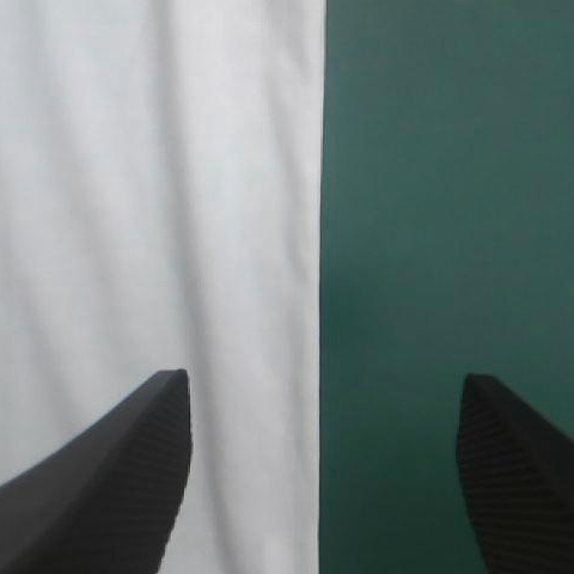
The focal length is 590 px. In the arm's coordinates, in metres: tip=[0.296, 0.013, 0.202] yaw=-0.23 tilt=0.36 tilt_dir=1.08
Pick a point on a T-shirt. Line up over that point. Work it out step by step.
T-shirt: pixel (117, 203)
Spot straight below the gripper: (292, 331)
Error right in the picture ≈ -0.070 m
Error up in the picture ≈ 0.050 m
Picture right, in the arm's axes = (cos(yaw), sin(yaw)) = (cos(-0.23), sin(-0.23)) = (0.974, -0.228)
Picture up, in the arm's axes = (-sin(yaw), cos(yaw)) = (0.228, 0.974)
Move = error right × picture right + error up × picture up = -0.070 × (0.974, -0.228) + 0.050 × (0.228, 0.974) = (-0.057, 0.065) m
Target = tip + move = (0.296, 0.013) + (-0.057, 0.065) = (0.239, 0.078) m
Length of the move = √((-0.057)² + 0.065²) = 0.086 m
Lined up before the move (within 0.02 m)? 0.086 ≥ 0.02, so no
